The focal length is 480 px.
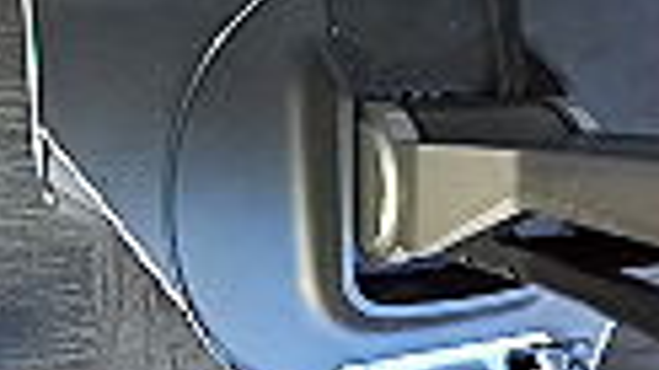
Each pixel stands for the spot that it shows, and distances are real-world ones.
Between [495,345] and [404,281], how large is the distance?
0.109m

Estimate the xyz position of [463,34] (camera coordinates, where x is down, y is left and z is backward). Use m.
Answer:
(-0.147, -0.130, -0.487)

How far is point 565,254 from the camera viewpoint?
25.8 centimetres

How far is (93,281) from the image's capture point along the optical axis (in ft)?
2.086

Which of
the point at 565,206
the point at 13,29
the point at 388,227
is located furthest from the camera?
the point at 13,29

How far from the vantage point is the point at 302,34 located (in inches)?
15.91

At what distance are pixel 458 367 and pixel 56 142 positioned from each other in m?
0.398

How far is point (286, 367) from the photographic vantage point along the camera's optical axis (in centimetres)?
40.4

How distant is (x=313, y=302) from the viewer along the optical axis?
0.406m

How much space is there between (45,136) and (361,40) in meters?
0.280

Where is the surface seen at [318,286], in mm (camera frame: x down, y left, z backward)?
(86, 9, -404)

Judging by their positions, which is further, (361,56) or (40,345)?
(40,345)

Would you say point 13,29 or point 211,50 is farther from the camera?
point 13,29

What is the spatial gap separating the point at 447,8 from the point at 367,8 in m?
0.085

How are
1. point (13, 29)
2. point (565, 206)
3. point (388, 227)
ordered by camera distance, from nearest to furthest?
point (565, 206) → point (388, 227) → point (13, 29)

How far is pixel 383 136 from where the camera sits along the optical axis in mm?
346

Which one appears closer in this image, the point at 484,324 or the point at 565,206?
the point at 565,206

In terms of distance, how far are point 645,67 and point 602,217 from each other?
409mm

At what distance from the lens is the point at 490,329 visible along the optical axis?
469 millimetres

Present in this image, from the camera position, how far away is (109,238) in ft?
2.097

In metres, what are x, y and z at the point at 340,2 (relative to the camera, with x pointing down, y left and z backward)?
(-0.166, -0.009, -0.447)

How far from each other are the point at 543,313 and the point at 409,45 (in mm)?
294

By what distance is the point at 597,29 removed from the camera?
1.662 ft
